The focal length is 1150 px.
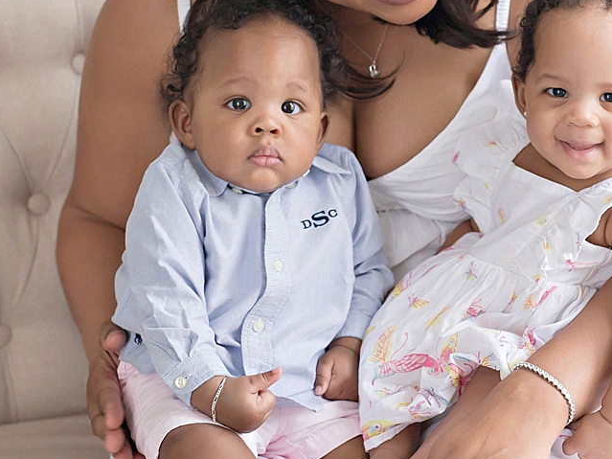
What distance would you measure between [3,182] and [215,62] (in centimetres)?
61

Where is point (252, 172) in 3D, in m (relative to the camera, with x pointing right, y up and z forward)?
(-0.06, 0.07, 1.35)

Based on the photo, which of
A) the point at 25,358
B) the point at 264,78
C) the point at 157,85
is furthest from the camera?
the point at 25,358

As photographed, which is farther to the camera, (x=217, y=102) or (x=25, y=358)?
(x=25, y=358)

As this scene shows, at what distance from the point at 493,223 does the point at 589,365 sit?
9.8 inches

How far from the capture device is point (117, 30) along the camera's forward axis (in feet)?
5.27

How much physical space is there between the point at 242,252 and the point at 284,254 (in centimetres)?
5

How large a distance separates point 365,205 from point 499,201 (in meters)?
0.18

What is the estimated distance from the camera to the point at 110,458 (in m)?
1.70

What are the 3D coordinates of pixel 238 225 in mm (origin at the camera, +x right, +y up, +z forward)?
(-79, 5, 1399)

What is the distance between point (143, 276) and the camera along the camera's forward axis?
4.46 feet

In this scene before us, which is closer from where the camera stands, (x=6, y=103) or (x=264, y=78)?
(x=264, y=78)

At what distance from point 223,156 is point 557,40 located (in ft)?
1.32

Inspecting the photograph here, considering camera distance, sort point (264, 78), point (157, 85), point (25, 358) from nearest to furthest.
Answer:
point (264, 78) < point (157, 85) < point (25, 358)

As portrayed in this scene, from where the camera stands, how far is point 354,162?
148 cm

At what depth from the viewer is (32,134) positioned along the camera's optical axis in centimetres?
182

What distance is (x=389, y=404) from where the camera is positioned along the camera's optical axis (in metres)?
1.33

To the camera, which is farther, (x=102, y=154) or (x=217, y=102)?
(x=102, y=154)

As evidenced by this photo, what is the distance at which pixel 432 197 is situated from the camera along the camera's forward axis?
1518mm

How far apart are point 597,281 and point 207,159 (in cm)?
48

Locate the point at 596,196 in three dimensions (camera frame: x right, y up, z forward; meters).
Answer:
(0.33, 0.04, 1.27)

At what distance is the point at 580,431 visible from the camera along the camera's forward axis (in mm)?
1234

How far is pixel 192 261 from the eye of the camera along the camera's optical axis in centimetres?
136
